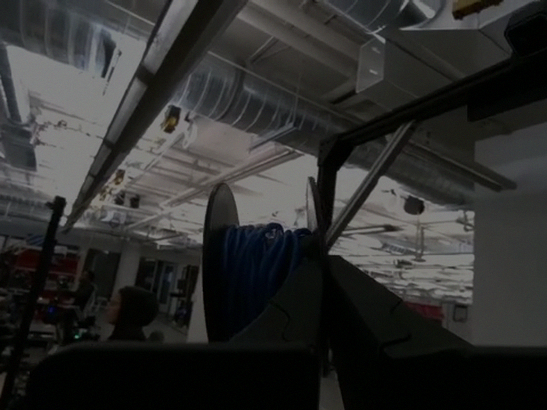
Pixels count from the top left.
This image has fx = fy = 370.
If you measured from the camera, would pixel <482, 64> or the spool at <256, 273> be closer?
The spool at <256, 273>
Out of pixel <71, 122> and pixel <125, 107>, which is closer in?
Pixel <125, 107>
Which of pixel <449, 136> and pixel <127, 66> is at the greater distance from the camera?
Pixel <449, 136>
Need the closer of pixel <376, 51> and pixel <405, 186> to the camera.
Pixel <376, 51>
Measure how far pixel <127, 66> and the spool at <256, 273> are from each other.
2.51 meters
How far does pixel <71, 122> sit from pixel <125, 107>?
2.15 meters
